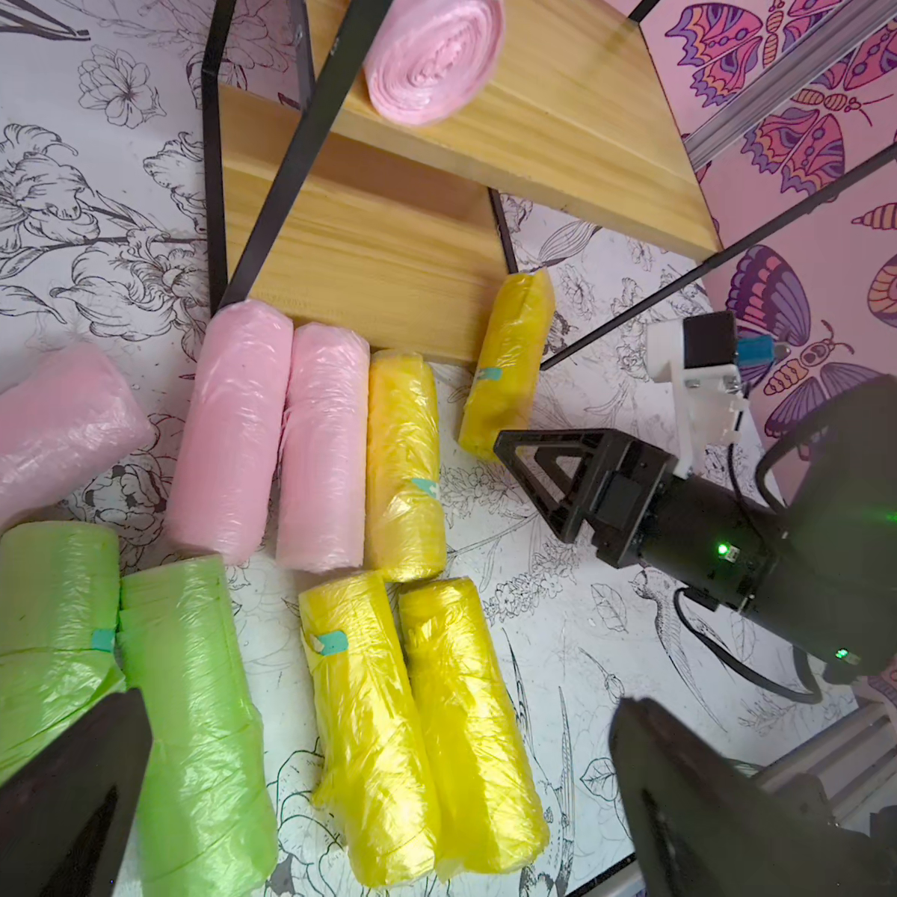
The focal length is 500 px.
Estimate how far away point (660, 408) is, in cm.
56.9
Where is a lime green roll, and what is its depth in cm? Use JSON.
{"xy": [45, 670], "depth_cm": 19.7}
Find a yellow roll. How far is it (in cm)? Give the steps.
Pixel: (374, 789)
Edges: (322, 742), (418, 720)
Apparent span = sqrt((418 - 322)**2 + (742 - 720)**2) = 98 px
Real span ~ 5.1 cm
Distance from the camera = focal length * real span / apparent span = 500 * 5.1 / 98 = 26.0 cm
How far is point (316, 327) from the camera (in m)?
0.317
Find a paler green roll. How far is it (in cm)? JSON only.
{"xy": [205, 808], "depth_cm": 21.0}
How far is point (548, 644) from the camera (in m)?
0.384
